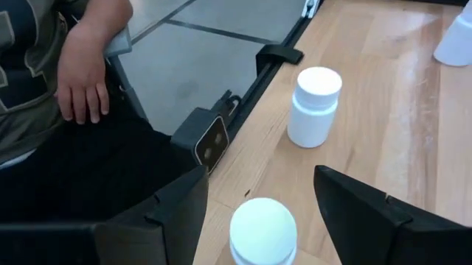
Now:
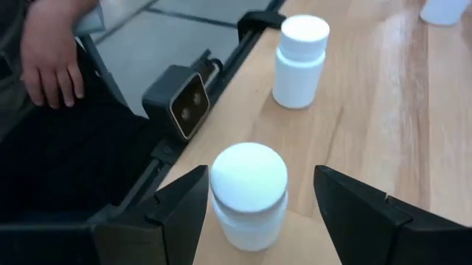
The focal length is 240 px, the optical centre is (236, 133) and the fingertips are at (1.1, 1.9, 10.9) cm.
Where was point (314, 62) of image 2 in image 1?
[327, 110]
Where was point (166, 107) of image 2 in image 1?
[191, 149]
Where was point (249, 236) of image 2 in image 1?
out of view
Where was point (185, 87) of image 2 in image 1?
[208, 130]
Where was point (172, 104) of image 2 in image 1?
[196, 146]
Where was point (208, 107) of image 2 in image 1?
[227, 144]
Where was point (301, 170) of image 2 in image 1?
[311, 209]
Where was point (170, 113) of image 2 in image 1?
[194, 154]
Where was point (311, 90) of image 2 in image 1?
[324, 133]
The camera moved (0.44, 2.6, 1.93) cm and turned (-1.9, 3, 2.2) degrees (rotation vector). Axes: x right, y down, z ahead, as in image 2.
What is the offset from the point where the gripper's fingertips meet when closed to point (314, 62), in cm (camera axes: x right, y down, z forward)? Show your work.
Same point in image 1: (327, 110)
Lens distortion: small
Corrected for the turn = (327, 110) rotated by (1.9, -3, -2.2) degrees = (312, 99)
Disparity in y = 99 - 62 = 37 px
Pixels from centre = 99 - 133 = -34 px
Depth = (focal length × move down - pixels from centre × move ahead) / disparity = (240 × 2.6 - (-34) × 1.93) / 37 = (624 - (-65.62)) / 37 = 689.62 / 37 = 18.6 cm
Right of the camera = (x - centre x) × depth / focal length = (314 - 236) × 18.6 / 240 = 6.0 cm
Down from the camera = (y - centre y) × depth / focal length = (62 - 133) × 18.6 / 240 = -5.5 cm
Offset = (right, down, depth) - fingertips = (6.0, -5.5, 18.6) - (1.1, 1.9, 10.9) = (4.9, -7.4, 7.7) cm
Would closing now pinch that exact spot? no
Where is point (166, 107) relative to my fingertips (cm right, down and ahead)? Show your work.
Same point in image 1: (191, 149)
Lens distortion: small
Corrected for the turn = (191, 149) rotated by (1.9, -3, -2.2) degrees = (178, 143)
Disparity in y = 143 - 107 = 36 px
Pixels from centre = 143 - 133 = 10 px
Depth = (focal length × move down - pixels from centre × move ahead) / disparity = (240 × 2.6 - 10 × 1.93) / 36 = (624 - 19.3) / 36 = 604.7 / 36 = 16.8 cm
Right of the camera = (x - centre x) × depth / focal length = (166 - 236) × 16.8 / 240 = -4.9 cm
Down from the camera = (y - centre y) × depth / focal length = (107 - 133) × 16.8 / 240 = -1.8 cm
Offset = (right, down, depth) - fingertips = (-4.9, -1.8, 16.8) - (1.1, 1.9, 10.9) = (-6.0, -3.7, 5.9) cm
Would closing now pinch that exact spot? no
